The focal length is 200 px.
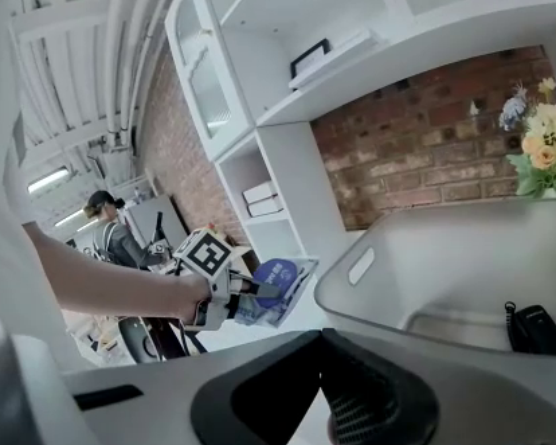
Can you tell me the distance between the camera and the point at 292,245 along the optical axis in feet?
2.996

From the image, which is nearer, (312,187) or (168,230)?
(312,187)

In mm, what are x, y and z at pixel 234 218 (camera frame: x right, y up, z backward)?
(-328, 31, -1545)

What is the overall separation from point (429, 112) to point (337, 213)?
17.35 inches

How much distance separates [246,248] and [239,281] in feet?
3.963

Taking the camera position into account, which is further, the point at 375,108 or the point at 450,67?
the point at 375,108

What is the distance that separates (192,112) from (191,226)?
1.998 m

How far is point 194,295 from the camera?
1.008 feet

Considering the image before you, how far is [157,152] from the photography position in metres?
2.346

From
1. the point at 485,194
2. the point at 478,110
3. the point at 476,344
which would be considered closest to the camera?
the point at 476,344

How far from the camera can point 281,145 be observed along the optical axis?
0.567 meters

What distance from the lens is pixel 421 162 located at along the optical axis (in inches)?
19.76

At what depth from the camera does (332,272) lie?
24.1 centimetres

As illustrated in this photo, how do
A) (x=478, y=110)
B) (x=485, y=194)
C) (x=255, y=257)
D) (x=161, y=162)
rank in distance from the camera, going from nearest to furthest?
(x=478, y=110) < (x=485, y=194) < (x=255, y=257) < (x=161, y=162)

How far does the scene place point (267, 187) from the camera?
0.650 metres

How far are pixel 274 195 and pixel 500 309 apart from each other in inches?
25.70

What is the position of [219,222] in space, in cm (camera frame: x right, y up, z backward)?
(-50.8, 0.1, -178.2)

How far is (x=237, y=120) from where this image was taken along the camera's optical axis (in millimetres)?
529

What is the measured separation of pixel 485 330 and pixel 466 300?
0.224ft

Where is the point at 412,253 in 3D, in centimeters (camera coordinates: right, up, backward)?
(24.9, -5.8, -32.1)

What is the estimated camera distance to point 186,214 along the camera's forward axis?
2.445 metres

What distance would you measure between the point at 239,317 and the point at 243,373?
34.3 cm

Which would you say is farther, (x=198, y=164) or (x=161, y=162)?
(x=161, y=162)
